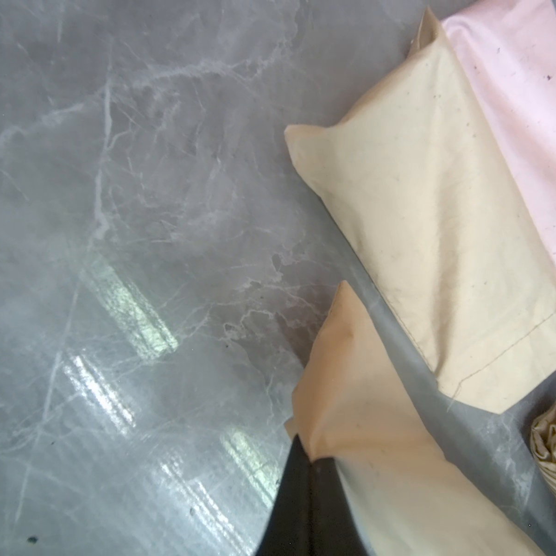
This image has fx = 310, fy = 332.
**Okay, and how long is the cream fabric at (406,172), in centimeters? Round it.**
16 cm.

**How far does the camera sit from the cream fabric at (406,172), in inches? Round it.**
5 in.

